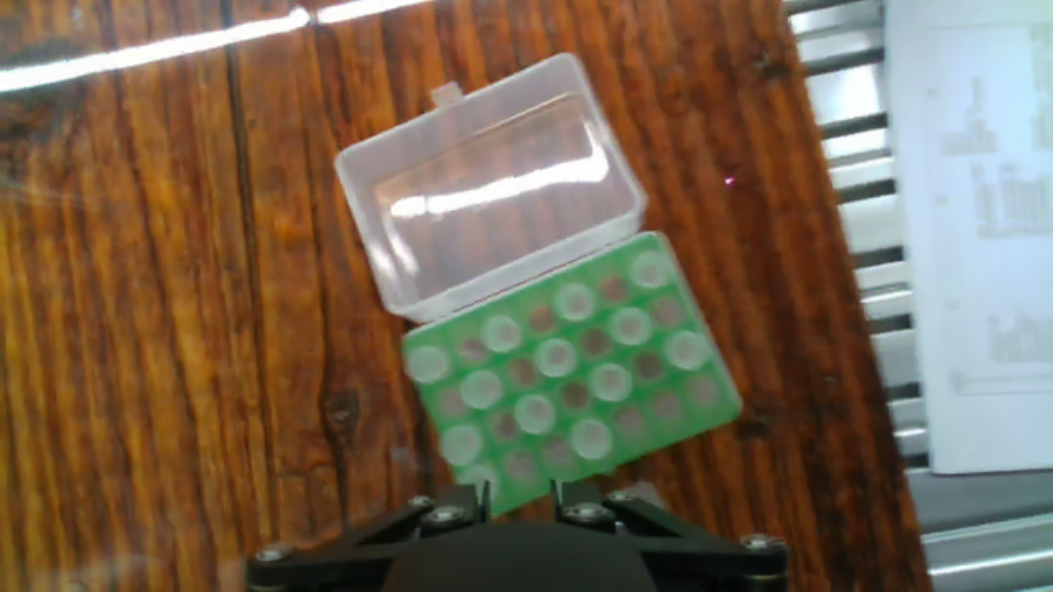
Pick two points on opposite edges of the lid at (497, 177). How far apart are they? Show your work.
Physical size ~ 15.8 cm
Endpoints: (362, 237), (607, 129)
Apparent size = sqrt((607 - 362)**2 + (237 - 129)**2) = 268 px
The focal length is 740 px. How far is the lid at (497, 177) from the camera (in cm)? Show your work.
Distance from the camera = focal length * physical size / apparent size = 740 * 15.8 / 268 = 43.6 cm
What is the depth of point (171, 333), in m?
0.450
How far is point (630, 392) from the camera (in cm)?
29.4
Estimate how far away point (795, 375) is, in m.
0.423
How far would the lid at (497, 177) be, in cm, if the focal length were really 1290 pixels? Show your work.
Distance from the camera = focal length * physical size / apparent size = 1290 * 15.8 / 268 = 76.1 cm
